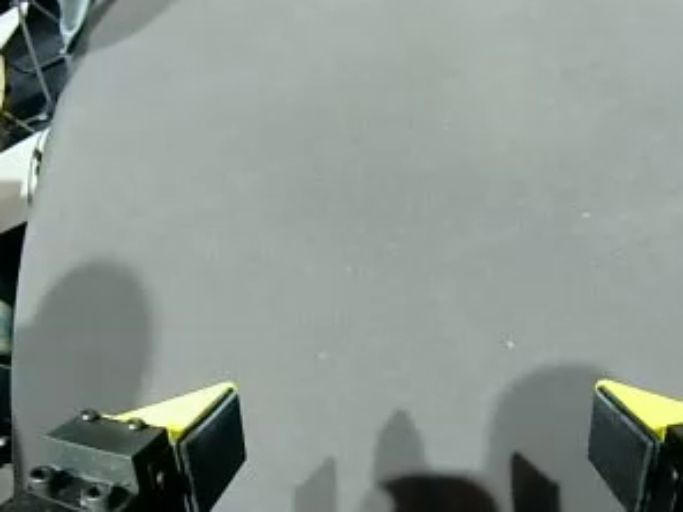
1. distance from point column 284, row 146 to point column 275, row 1?
Options: 18.7 centimeters | 13.2 centimeters | 26.4 centimeters | 9.3 centimeters
18.7 centimeters
2. distance from point column 215, row 347 to point column 451, row 259?
Options: 14.5 centimeters | 40.9 centimeters | 24.4 centimeters | 8.6 centimeters
14.5 centimeters
3. distance from point column 619, row 56 to point column 631, row 333?
Options: 12.1 centimeters | 7.0 centimeters | 36.3 centimeters | 20.9 centimeters
20.9 centimeters
4. hey which is further back, point column 619, row 56 or point column 631, row 333
Options: point column 631, row 333 | point column 619, row 56
point column 619, row 56
5. the depth at point column 215, row 347?
Options: 133.2 centimeters | 290.8 centimeters | 27.9 centimeters | 61.0 centimeters
27.9 centimeters
6. Which has more distance from the camera: point column 284, row 146 or point column 584, row 400?
Options: point column 584, row 400 | point column 284, row 146
point column 284, row 146
7. How far does point column 451, row 259 lie from the point of view of this shot?
Options: 26.5 centimeters | 16.4 centimeters
26.5 centimeters
8. Along the viewing direction, how far away is point column 275, row 1?
Options: 91.8 centimeters | 61.8 centimeters | 41.6 centimeters
41.6 centimeters
